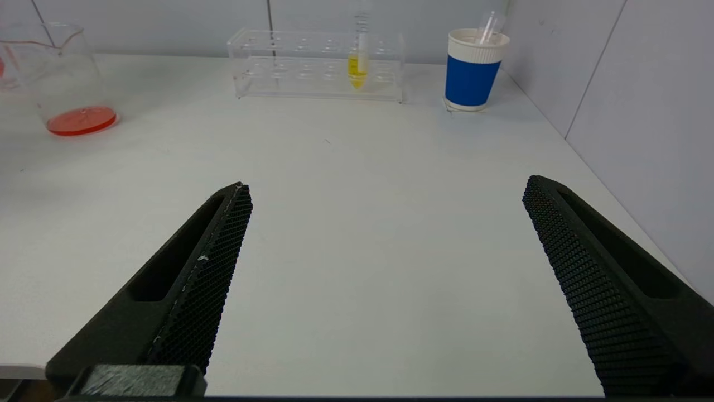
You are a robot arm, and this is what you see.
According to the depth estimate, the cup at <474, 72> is 46.2 cm from the camera.
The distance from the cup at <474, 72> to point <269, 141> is 27.2 cm.
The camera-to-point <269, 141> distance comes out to 42.2 cm.
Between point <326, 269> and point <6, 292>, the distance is 22.2 cm.
